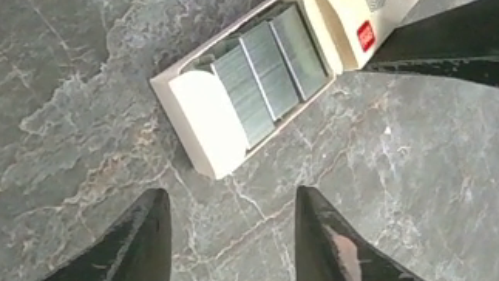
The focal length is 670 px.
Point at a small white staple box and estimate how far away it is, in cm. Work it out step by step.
Pixel: (258, 73)
Opposite edges: (265, 2), (325, 88)
Span in pixels = sqrt((325 - 265)^2 + (88 - 2)^2) = 105 px
True span: about 3.2 cm
Distance = focal length * true span / span in pixels = 670 * 3.2 / 105 = 20.4 cm
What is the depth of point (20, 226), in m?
0.152
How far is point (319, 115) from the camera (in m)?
0.222
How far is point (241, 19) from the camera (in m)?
0.197
